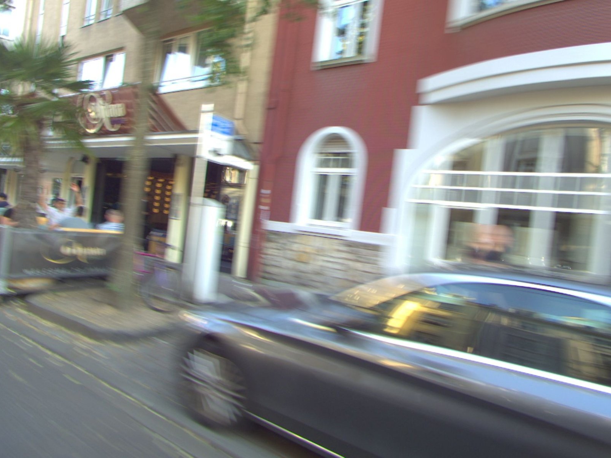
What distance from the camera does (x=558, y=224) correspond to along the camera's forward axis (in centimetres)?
1174

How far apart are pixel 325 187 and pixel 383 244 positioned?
2.38 metres

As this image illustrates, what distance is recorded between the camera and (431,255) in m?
6.80

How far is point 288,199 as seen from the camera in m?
8.57

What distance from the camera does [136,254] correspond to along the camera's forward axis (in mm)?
5270

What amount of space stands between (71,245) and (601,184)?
29.5 ft

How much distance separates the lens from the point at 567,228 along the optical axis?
11.6m

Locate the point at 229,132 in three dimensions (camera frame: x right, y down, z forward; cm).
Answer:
(-130, -161, 659)

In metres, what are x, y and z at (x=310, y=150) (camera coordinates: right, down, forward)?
(0.12, -1.68, 8.42)

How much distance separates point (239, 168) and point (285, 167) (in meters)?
1.18

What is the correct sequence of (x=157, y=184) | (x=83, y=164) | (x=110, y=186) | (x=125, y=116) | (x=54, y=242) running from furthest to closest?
1. (x=110, y=186)
2. (x=157, y=184)
3. (x=83, y=164)
4. (x=125, y=116)
5. (x=54, y=242)

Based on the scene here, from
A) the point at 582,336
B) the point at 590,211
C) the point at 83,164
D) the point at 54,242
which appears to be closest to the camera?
the point at 582,336

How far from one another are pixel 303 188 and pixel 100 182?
28.3ft

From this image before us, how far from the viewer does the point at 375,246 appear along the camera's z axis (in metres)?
7.27

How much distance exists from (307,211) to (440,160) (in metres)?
3.06

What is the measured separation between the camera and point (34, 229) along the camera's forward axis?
5.70 metres

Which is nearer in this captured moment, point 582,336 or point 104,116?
point 582,336

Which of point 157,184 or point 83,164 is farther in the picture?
point 157,184

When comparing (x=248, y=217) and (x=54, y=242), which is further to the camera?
(x=248, y=217)

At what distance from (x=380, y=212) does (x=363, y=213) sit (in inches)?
14.2

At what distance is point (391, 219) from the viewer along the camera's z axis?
23.8ft

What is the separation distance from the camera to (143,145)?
5.20 m

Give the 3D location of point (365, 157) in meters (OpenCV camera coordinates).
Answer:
(1.22, -1.39, 7.62)
